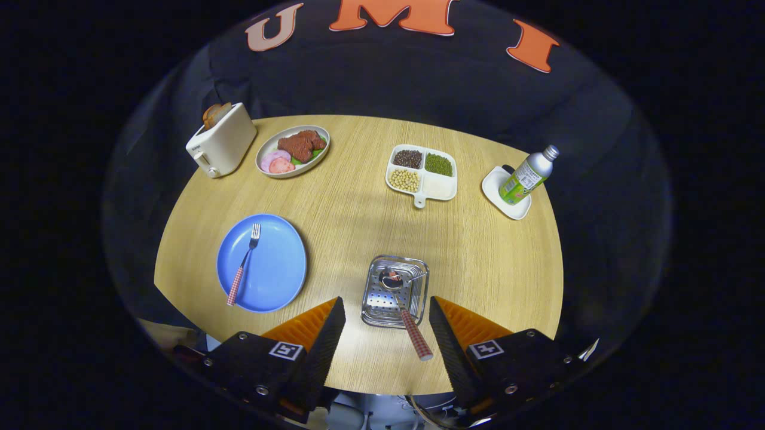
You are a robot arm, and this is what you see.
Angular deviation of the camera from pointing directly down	27 deg
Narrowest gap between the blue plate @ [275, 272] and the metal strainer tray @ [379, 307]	104 mm
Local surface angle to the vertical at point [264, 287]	88 deg
